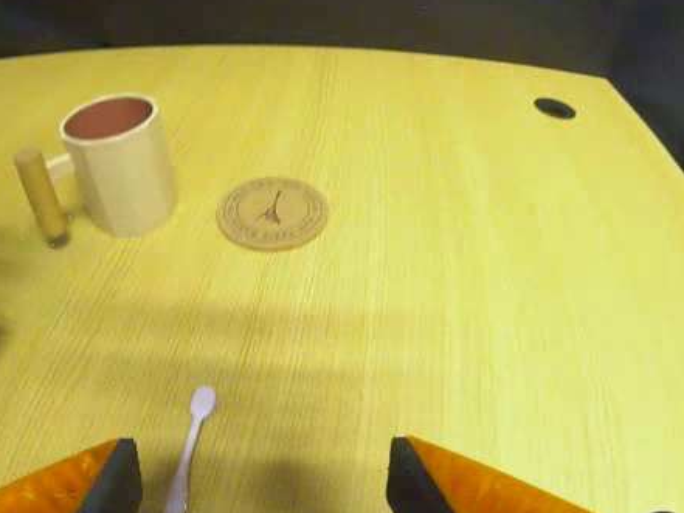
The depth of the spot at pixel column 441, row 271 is 36 centimetres.
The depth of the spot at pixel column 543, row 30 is 59 centimetres.
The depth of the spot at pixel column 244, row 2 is 57 centimetres.
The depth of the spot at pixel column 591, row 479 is 24 centimetres.
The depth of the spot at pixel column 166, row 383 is 28 centimetres.
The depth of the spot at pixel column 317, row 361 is 30 centimetres.
